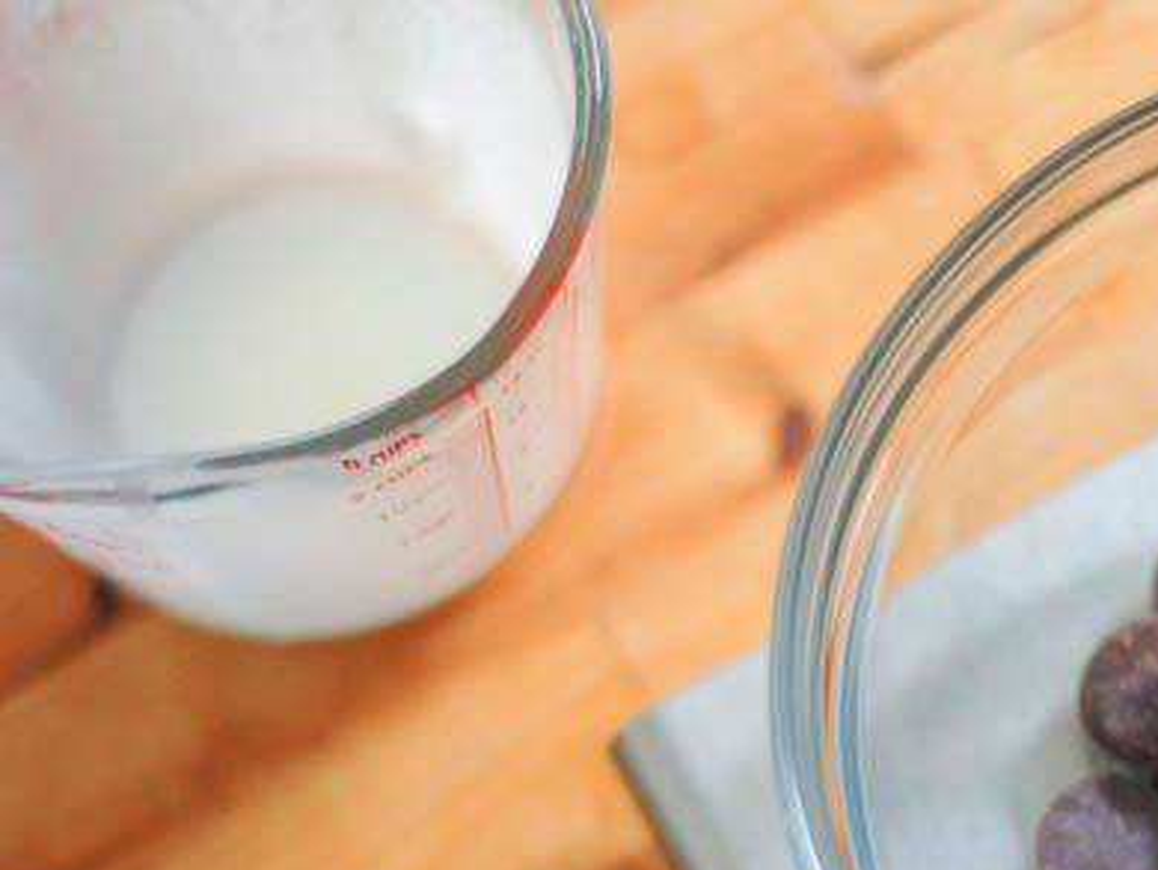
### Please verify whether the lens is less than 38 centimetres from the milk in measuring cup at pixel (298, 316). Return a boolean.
False

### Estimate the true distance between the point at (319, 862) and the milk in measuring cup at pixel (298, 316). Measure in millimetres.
Around 94 millimetres

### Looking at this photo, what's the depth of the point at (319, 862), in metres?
Around 0.573 metres

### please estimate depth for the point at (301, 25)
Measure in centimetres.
Around 55.7 centimetres

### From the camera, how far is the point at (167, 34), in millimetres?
Around 555 millimetres

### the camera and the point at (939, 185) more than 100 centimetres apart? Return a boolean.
False

